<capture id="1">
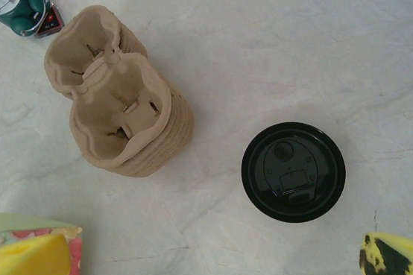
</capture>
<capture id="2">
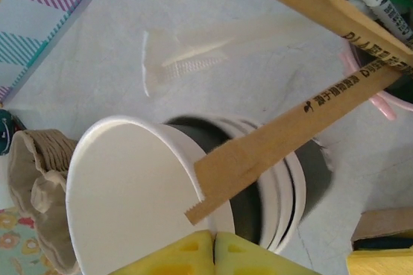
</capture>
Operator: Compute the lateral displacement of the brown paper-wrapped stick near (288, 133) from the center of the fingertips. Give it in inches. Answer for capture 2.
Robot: 1.0 right
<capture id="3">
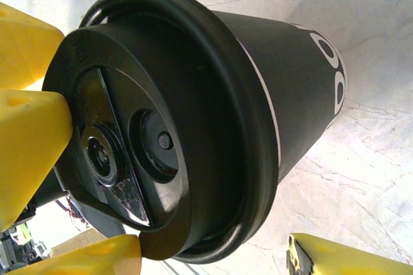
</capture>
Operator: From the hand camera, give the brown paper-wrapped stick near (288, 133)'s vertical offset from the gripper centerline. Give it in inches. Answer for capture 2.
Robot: 1.2 up
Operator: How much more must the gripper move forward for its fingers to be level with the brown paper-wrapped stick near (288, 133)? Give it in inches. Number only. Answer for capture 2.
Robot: 0.9
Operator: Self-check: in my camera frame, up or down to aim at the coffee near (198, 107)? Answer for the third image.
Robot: up
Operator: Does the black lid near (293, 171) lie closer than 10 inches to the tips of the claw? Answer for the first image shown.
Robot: Yes.
